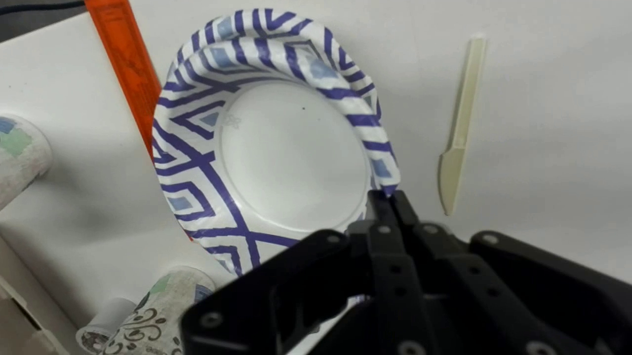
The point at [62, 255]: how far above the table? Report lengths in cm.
0.0 cm

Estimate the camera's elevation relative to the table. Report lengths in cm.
27.0 cm

